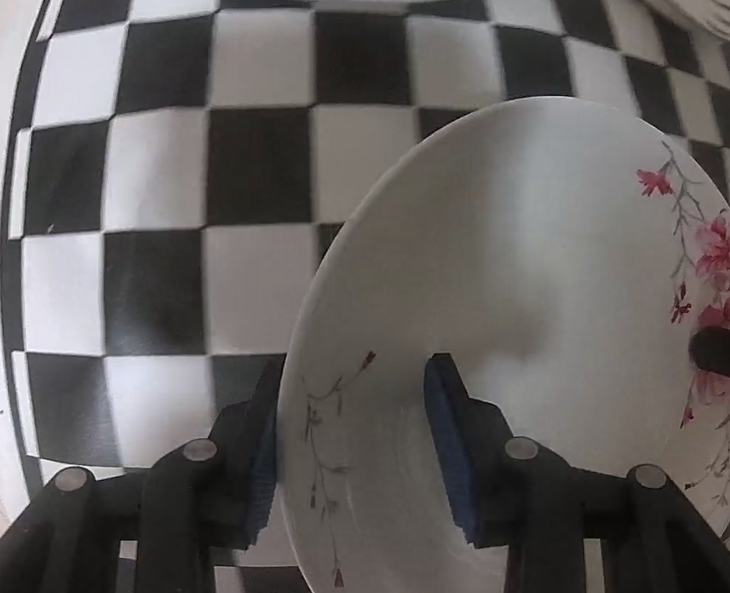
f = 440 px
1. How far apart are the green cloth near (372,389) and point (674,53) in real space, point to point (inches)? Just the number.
can't see any green cloth
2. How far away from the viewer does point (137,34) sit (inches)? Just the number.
5.9
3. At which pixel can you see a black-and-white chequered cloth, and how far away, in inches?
(224,164), 6.3 inches
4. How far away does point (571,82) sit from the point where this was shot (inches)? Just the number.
7.1
